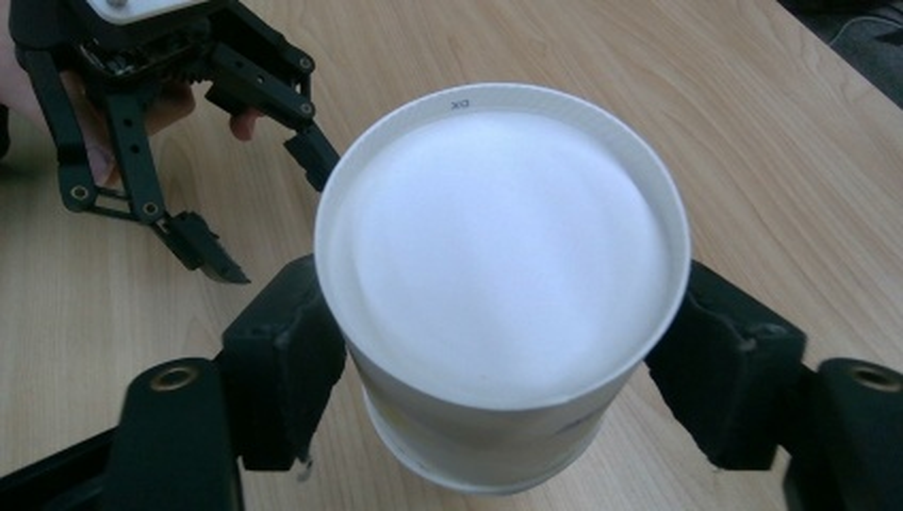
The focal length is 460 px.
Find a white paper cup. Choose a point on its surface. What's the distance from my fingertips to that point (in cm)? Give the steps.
Where the fingertips would meet: pixel (487, 282), depth ≈ 11.2 cm
White paper cup: pixel (503, 239), depth ≈ 8.1 cm
Ahead = object depth - fingertip depth = 8.1 - 11.2 = -3.1 cm
Right of the fingertips ≈ 0.0 cm
Down from the fingertips ≈ -0.9 cm
Distance = √(ahead² + right² + down²) = √((-3.1)² + 0.0² + (-0.9)²) = 3.2 cm
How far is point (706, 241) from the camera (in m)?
0.273
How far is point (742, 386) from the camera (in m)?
0.069
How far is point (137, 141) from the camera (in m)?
0.182
